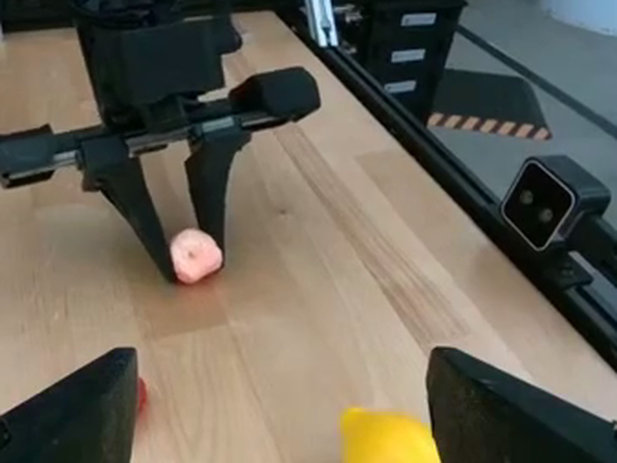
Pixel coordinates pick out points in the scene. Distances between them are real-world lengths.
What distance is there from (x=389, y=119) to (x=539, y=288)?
0.664ft

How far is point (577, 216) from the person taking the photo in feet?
1.176

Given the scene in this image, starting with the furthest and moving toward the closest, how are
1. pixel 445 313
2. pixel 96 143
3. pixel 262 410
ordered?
1. pixel 445 313
2. pixel 96 143
3. pixel 262 410

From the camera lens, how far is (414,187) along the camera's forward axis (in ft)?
1.457

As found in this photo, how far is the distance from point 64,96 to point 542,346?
407mm

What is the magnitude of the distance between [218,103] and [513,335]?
209 millimetres

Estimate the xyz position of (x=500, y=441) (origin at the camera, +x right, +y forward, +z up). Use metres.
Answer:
(0.025, 0.081, -0.028)

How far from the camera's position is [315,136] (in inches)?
19.05

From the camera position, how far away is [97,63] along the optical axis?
11.90 inches

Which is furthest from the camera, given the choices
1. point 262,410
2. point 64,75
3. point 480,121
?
point 480,121

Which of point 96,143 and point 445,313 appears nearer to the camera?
point 96,143

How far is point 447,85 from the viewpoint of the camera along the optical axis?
2580 millimetres

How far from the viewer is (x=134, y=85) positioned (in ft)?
0.866

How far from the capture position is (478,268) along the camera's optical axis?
1.257ft

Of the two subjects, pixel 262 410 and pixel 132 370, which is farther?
pixel 262 410

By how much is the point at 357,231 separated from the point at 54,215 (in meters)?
0.198

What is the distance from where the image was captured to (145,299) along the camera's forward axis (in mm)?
322

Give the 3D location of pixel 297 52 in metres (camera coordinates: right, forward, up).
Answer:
(-0.014, 0.608, 0.177)

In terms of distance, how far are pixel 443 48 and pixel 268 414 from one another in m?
0.638

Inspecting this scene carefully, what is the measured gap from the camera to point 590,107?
101.21 inches

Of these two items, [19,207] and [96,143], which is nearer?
[96,143]

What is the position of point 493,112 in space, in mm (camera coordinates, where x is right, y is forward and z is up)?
(693, 2429, 449)

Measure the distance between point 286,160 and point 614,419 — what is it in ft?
0.864
